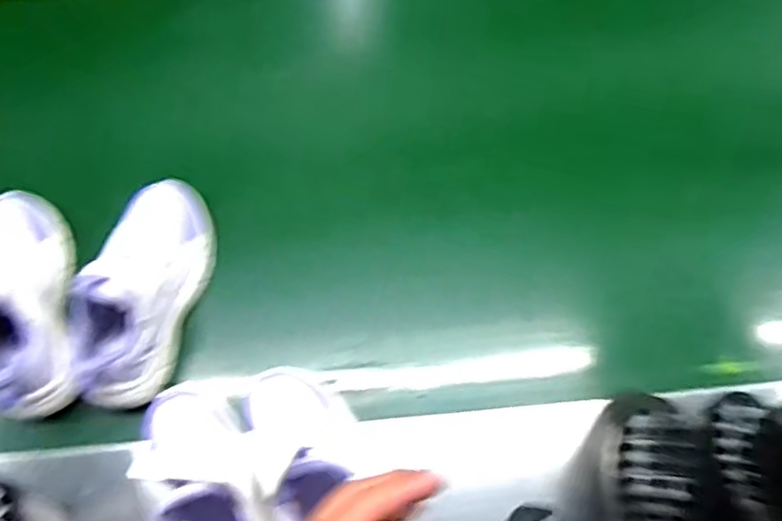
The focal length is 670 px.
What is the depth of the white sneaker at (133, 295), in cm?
66.1
